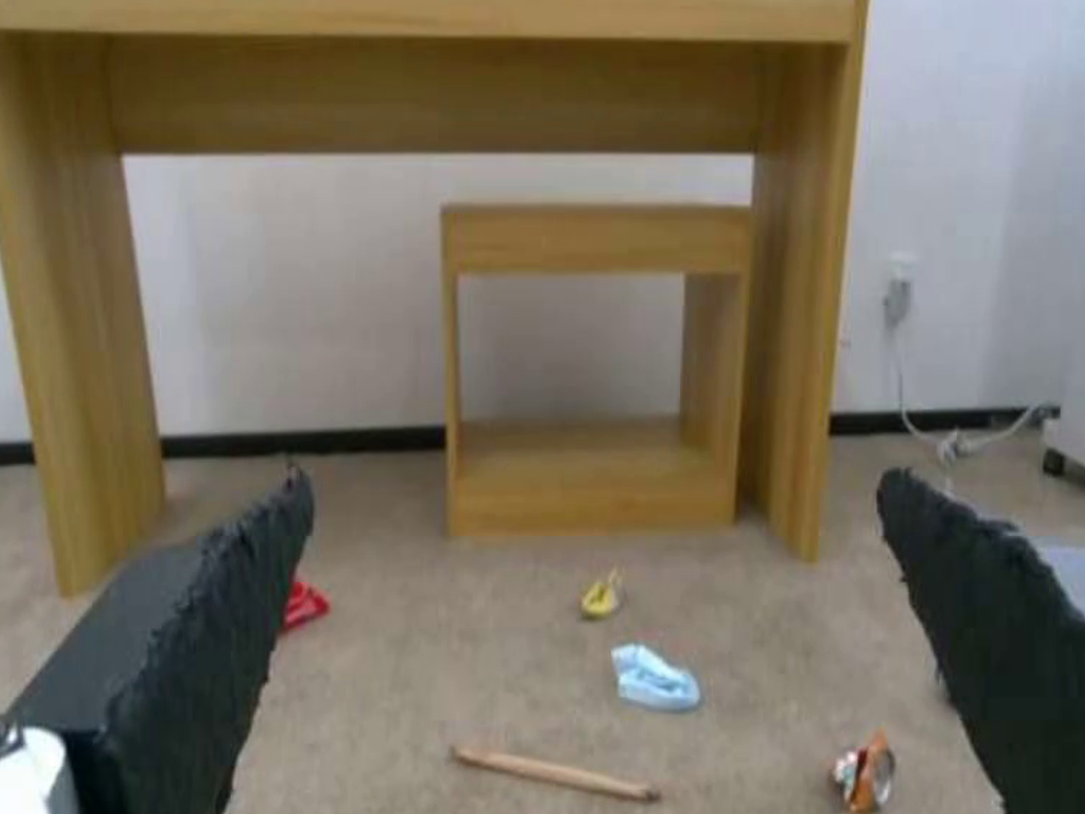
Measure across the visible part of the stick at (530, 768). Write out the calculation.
Real size ≈ 25.9 cm
Edges: (451, 751), (659, 796)
Size in the image = √((659 − 451)² + (796 − 751)²) = 213 px
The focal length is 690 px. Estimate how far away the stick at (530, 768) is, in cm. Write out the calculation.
Distance = focal length × real size / size in the image = 690 × 25.9 / 213 = 83.9 cm
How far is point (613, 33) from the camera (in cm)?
108.5
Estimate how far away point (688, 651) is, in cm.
105.9
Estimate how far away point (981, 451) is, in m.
1.811
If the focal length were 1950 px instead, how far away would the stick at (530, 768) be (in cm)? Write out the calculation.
Distance = focal length × real size / size in the image = 1950 × 25.9 / 213 = 237.1 cm
